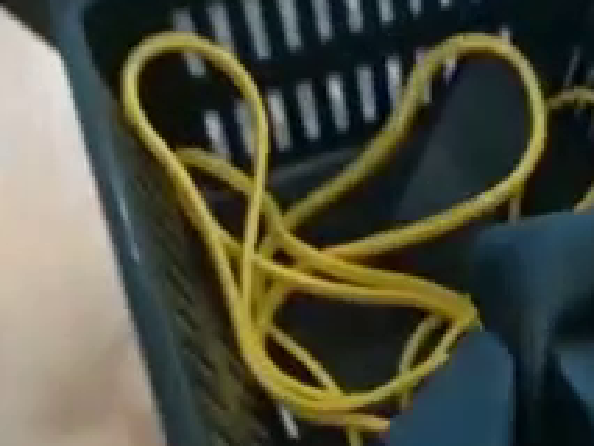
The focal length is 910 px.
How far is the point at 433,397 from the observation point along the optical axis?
8.4 cm

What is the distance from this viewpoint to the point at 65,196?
39.6cm

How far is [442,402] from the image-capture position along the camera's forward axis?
3.24 inches

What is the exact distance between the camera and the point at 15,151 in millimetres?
414

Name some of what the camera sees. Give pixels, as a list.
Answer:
- black lattice basket [199, 413]

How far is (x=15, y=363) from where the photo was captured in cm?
35.1

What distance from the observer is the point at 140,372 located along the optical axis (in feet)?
1.125
